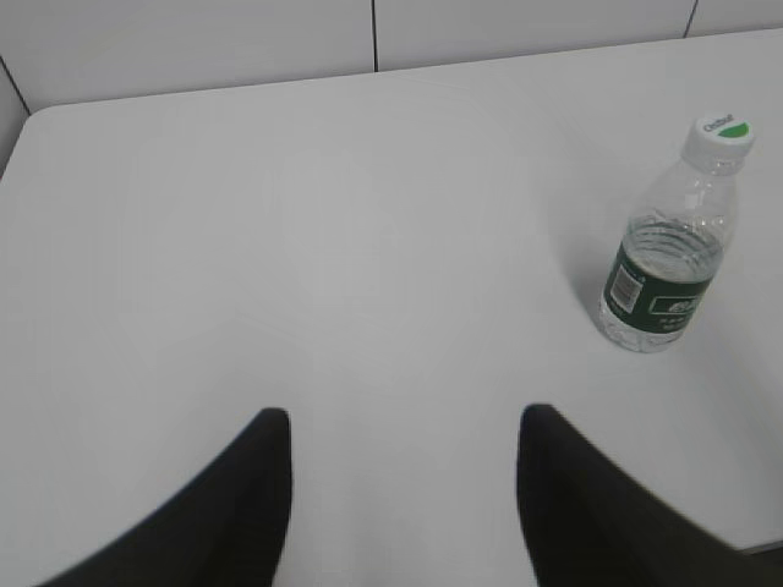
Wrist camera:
A curtain is lowered over the photo from its top edge. Which of the bottle located at (667, 257) or the cap located at (721, 133) gets covered first?
Answer: The cap.
For a person standing where the camera is and facing the same way, which hand, right or left, is nearer to the cap located at (721, 133)?
Answer: Right.
Suppose the image is cut down the middle and the two halves trade places. Would the cap located at (721, 133) then sit in the right-hand half?
Answer: No.
